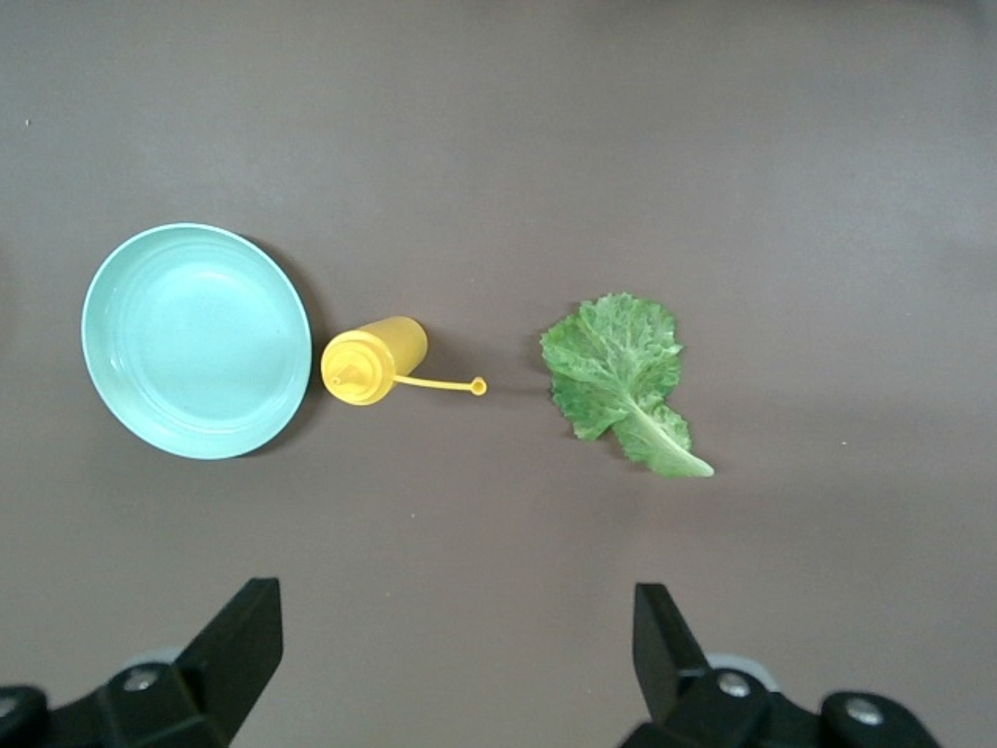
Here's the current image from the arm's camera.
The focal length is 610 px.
Before approaching the green lettuce leaf seen at (611, 354), the arm must first move 0.103 meters to the right and 0.039 meters up.
The hand-frame displacement from the fingertips to the yellow squeeze bottle seen at (368, 359) is 0.069 meters to the left, 0.046 meters up and 0.213 meters forward.
Looking down the gripper's axis, the fingertips are behind the green lettuce leaf seen at (611, 354) by 0.335 meters.
